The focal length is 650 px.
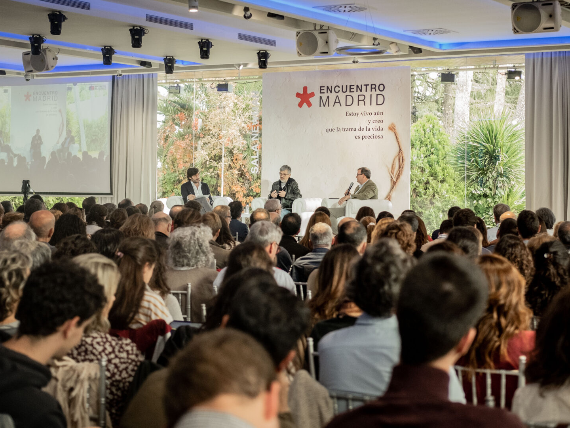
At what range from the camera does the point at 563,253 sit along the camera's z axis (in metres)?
3.77

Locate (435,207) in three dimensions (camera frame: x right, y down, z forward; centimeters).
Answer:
(289, -13, 1249)

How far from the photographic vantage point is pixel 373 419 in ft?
3.87

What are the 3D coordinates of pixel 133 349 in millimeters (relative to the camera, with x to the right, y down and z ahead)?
(-541, 482, 2336)

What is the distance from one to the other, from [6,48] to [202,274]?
845 cm

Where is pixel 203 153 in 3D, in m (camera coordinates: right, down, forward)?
(-1.85, -1.37, 14.79)

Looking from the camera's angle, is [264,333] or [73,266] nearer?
[264,333]

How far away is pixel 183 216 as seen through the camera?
545 centimetres

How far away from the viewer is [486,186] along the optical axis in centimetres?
1211

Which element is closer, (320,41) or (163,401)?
(163,401)

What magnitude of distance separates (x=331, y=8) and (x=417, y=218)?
3523 mm

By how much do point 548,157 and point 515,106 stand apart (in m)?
2.90

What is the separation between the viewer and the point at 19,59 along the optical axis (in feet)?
38.6

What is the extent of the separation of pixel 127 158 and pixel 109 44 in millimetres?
3482

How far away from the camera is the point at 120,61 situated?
1127 centimetres

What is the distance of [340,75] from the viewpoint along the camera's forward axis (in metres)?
11.3

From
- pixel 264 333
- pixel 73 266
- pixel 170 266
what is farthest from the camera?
pixel 170 266

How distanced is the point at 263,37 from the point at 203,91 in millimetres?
5694

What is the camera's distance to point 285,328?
148 centimetres

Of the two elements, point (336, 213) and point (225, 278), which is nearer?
point (225, 278)

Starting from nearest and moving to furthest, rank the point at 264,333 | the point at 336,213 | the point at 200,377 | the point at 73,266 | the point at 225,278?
the point at 200,377 < the point at 264,333 < the point at 73,266 < the point at 225,278 < the point at 336,213

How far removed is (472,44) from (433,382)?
30.9 feet

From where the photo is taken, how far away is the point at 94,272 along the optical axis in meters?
2.38
